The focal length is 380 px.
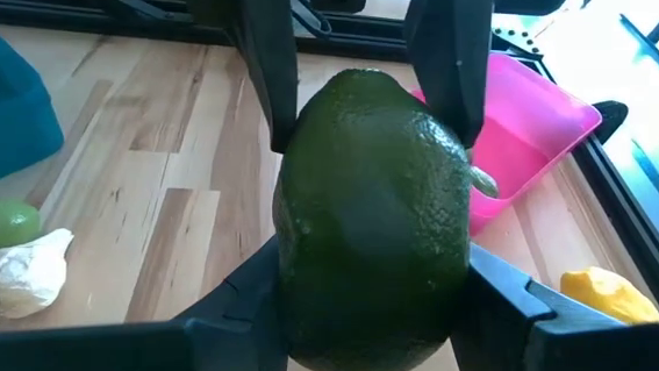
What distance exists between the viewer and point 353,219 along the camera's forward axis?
74 mm

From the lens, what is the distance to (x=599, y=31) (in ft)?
8.677

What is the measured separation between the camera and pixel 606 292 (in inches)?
9.79

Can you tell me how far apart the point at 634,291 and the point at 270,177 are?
0.287 metres

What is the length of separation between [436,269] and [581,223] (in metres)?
0.344

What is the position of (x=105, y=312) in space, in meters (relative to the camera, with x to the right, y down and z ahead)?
(-0.148, 0.084, 0.251)

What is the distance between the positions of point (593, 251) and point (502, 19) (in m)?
0.384

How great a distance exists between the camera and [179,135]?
35.8 centimetres

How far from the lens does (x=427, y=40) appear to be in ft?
0.366

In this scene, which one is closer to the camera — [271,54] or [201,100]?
[271,54]

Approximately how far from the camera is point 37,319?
24.4 centimetres

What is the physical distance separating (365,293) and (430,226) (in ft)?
0.061

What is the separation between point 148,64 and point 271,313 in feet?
1.403

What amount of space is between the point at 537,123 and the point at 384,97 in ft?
1.229

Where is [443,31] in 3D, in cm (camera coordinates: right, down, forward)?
(3.0, -4.1, 9.9)

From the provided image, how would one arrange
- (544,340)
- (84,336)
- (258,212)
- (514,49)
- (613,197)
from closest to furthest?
(84,336), (544,340), (258,212), (613,197), (514,49)

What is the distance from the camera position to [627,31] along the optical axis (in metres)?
2.686

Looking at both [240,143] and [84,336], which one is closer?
[84,336]

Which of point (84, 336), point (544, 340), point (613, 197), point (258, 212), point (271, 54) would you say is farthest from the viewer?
point (613, 197)

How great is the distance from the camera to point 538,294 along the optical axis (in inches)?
2.69

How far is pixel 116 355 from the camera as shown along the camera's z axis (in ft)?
0.116

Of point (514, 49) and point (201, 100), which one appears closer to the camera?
point (201, 100)

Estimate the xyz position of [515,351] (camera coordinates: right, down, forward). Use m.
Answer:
(0.033, 0.029, 0.065)
